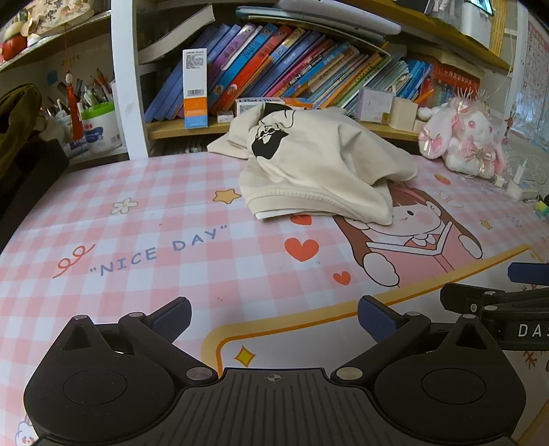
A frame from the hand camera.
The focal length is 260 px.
I need to know if the point at (209, 158) is closer than 20 cm to the camera. Answer: no
The point at (410, 36): less than 29 cm from camera? Answer: no
Estimate the camera's range to the point at (129, 197). Use centimeters. A rough figure will do. Answer: approximately 31 cm
Next: the point at (228, 39) or the point at (488, 260), which is closer to the camera? Answer: the point at (488, 260)
quick q: the point at (351, 183) under 20 cm from the cam? Answer: no
